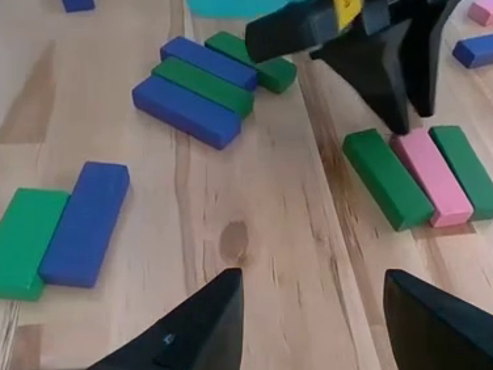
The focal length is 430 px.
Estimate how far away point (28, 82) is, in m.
0.310
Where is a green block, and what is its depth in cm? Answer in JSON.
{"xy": [4, 278], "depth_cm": 20.5}
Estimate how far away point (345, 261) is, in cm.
24.7
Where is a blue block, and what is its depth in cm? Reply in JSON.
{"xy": [71, 264], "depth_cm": 21.2}
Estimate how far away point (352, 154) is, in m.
0.286
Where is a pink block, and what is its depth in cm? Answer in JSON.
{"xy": [414, 147], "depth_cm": 29.0}
